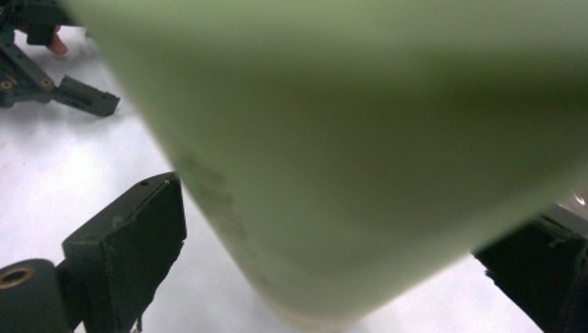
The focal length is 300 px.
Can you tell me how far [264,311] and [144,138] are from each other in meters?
0.165

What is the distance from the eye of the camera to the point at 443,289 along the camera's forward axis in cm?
17.8

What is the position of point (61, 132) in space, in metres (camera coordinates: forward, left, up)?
(0.250, 0.193, 0.028)

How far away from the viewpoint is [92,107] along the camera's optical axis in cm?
24.0

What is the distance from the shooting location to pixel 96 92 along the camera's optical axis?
0.777 ft

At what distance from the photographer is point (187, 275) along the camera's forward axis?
18.5cm

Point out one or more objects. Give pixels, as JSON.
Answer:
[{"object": "bottle", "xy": [359, 139]}]

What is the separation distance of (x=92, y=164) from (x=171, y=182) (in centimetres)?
19.2

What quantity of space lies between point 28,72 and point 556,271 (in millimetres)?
296

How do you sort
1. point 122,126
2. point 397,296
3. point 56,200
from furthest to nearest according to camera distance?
point 122,126
point 56,200
point 397,296

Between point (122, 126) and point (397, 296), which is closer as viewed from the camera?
point (397, 296)

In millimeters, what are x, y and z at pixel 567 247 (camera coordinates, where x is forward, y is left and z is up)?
(59, -54, -16)

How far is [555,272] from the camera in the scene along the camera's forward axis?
0.061 meters

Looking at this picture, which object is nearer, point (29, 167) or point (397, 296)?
point (397, 296)

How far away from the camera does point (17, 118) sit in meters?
0.259

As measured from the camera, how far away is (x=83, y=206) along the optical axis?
212 millimetres

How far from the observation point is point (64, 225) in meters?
0.204
